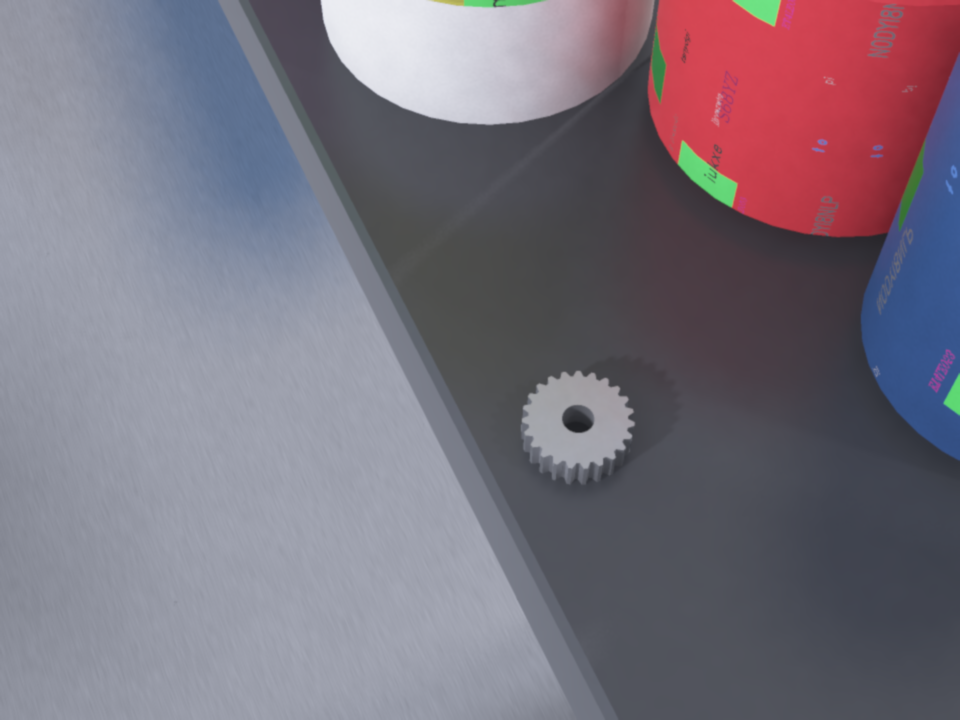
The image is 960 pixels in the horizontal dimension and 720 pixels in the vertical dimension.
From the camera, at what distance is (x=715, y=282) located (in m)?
0.337

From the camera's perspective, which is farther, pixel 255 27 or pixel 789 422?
pixel 255 27

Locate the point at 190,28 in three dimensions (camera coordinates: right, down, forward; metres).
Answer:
(-0.261, -0.299, 1.303)

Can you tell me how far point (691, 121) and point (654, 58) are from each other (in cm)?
2.4

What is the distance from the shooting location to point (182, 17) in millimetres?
1310

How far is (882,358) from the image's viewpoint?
310 millimetres

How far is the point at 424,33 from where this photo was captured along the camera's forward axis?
1.113 feet

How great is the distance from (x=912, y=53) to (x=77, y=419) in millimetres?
900

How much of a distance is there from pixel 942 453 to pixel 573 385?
0.266 ft

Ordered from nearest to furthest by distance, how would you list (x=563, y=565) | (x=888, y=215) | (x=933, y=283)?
(x=933, y=283), (x=563, y=565), (x=888, y=215)

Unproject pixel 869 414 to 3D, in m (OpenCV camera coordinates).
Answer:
(0.086, 0.012, 0.318)

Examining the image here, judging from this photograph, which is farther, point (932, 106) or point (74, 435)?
point (74, 435)

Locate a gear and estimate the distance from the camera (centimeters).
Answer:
(572, 446), 30.6 centimeters

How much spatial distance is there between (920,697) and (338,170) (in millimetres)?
180

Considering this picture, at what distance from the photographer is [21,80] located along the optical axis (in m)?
1.271

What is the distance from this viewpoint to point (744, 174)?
0.329 metres

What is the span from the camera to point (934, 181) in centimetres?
27.0

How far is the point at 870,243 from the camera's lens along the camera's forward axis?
34.3cm
